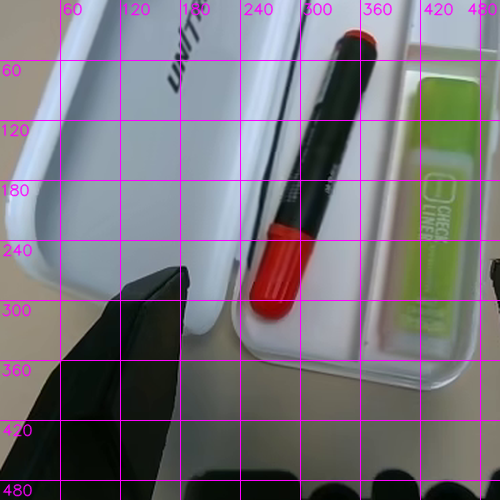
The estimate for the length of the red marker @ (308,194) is 5 inches.
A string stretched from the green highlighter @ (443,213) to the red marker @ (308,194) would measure 2 inches.
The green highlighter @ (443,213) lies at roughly 8 inches from the camera.
